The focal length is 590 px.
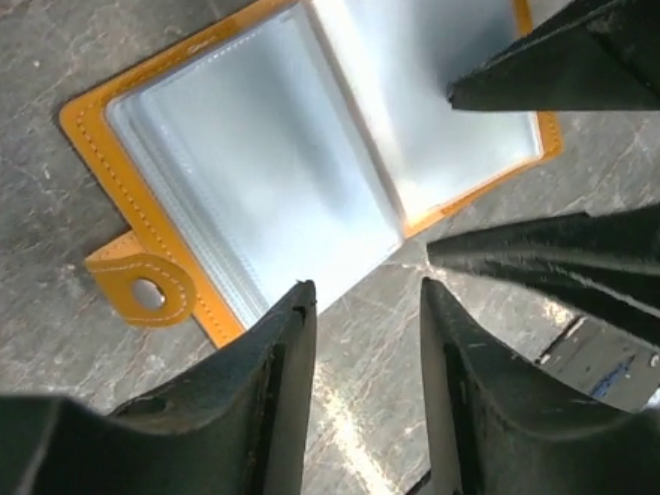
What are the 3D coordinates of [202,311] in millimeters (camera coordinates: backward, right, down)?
(-195, -41, 21)

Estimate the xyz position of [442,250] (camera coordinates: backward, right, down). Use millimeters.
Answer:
(-174, 34, 1)

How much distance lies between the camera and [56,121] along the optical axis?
0.16m

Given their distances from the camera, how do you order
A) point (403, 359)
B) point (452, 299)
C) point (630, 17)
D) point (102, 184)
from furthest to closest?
1. point (403, 359)
2. point (102, 184)
3. point (630, 17)
4. point (452, 299)

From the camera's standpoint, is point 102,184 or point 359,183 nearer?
point 102,184

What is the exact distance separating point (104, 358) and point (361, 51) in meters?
0.13

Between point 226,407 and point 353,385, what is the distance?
17.8 cm

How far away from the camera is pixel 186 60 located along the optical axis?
0.561 feet

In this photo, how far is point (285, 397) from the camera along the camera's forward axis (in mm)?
88

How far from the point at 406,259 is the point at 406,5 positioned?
103mm

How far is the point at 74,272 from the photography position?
0.17 meters

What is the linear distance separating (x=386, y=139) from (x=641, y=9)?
91 mm

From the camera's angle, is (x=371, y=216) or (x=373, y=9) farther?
(x=371, y=216)

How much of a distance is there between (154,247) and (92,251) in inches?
0.68

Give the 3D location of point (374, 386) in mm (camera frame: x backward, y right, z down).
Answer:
(-253, 20, 59)

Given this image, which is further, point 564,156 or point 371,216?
point 564,156

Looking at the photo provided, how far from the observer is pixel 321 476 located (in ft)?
0.82

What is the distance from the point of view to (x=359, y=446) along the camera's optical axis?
257 mm

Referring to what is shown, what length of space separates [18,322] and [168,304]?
0.04 m

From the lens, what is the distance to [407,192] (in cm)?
22.0

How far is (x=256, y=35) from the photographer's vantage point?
17.0 centimetres

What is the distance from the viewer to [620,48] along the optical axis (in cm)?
16.1

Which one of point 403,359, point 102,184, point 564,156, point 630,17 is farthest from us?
point 564,156
